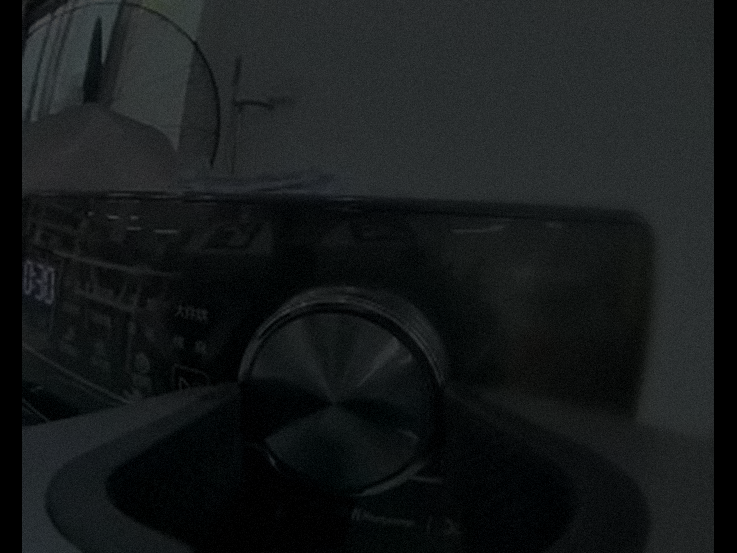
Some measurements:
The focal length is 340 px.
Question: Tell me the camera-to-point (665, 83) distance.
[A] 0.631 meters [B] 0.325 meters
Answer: [A]

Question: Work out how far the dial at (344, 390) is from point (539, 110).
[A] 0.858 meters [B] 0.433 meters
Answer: [A]

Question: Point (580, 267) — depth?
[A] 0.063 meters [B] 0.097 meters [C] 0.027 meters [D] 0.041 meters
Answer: [B]

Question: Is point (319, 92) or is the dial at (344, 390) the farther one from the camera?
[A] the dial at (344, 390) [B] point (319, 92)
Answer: [B]

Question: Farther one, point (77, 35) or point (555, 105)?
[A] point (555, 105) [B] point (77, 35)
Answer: [B]

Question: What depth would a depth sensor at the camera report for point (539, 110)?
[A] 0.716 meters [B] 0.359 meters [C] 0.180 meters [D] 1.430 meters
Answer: [A]

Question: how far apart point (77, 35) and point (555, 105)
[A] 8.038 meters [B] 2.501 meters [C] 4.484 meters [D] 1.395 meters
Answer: [B]

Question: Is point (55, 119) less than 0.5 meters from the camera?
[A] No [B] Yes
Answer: [B]

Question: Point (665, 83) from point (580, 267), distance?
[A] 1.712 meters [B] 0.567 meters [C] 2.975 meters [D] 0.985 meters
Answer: [D]

